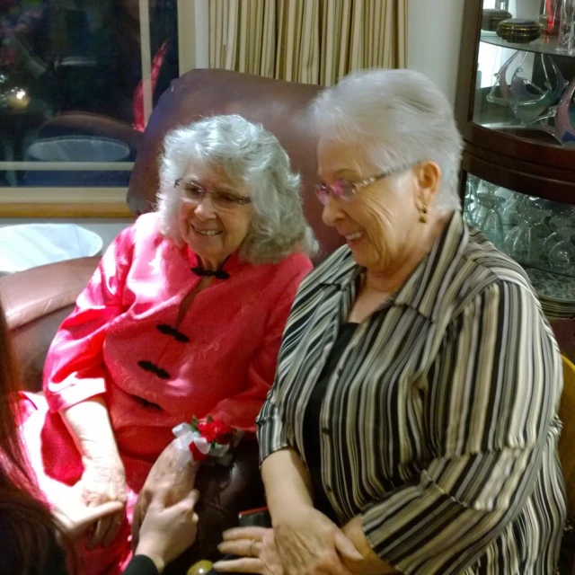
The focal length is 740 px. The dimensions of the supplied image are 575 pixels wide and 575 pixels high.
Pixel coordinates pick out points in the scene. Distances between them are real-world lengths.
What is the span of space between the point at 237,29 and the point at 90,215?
0.90 m

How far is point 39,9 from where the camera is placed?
2635mm

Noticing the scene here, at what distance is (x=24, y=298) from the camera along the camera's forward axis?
1.79 metres

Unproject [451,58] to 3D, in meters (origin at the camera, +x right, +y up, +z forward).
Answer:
(0.52, 0.73, 2.36)

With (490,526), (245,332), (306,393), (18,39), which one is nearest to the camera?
(490,526)

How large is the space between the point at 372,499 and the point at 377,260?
400 millimetres

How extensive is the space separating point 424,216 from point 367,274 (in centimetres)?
20

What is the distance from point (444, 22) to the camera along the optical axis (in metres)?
2.34

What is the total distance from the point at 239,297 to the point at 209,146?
32cm

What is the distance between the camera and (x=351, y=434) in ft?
3.98

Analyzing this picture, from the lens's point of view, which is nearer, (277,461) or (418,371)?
(418,371)

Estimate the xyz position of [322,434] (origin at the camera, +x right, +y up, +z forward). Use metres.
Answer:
(0.06, -0.25, 1.27)

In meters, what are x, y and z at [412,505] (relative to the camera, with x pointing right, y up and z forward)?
(0.19, -0.33, 1.14)

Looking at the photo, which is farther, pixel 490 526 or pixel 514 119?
pixel 514 119

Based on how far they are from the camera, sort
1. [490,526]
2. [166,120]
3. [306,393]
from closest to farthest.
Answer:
[490,526]
[306,393]
[166,120]

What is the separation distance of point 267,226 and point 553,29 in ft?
3.65

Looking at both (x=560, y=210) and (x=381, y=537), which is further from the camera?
(x=560, y=210)

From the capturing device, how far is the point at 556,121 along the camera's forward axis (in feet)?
6.69

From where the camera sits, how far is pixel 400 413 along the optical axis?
1159 mm

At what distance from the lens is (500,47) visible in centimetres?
215

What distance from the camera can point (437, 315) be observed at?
1147 millimetres

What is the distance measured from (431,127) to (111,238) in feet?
6.00

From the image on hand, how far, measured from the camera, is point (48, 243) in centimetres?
256
